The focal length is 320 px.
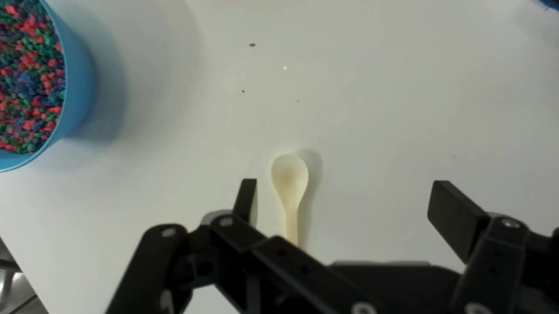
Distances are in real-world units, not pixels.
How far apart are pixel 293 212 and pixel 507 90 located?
0.208 meters

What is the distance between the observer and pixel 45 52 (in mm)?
285

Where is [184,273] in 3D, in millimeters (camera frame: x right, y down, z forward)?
(-33, 39, 109)

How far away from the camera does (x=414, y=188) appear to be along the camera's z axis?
0.287 m

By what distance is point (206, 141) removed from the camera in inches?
12.41

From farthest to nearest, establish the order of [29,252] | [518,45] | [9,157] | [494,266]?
[29,252]
[9,157]
[518,45]
[494,266]

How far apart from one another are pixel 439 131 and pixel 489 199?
73 mm

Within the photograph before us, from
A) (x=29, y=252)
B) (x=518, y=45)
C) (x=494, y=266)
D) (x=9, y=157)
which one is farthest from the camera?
(x=29, y=252)

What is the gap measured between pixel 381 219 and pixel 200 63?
225 mm

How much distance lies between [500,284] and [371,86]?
0.740 feet

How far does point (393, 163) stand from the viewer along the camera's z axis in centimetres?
28.7

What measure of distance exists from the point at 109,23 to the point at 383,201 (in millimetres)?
314

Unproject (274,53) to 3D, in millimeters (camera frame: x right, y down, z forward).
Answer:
(-6, -96, 293)

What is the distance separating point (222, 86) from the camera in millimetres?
305

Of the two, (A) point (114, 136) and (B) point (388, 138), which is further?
(A) point (114, 136)

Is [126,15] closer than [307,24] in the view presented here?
No

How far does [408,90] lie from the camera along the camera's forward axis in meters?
0.276

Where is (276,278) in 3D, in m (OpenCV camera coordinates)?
(-0.001, 0.032, 0.084)

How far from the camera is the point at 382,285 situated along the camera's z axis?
87 mm

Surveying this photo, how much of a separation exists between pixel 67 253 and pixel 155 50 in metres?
0.250

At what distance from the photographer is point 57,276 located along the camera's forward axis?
0.371 m

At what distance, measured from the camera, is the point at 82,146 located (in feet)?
1.114
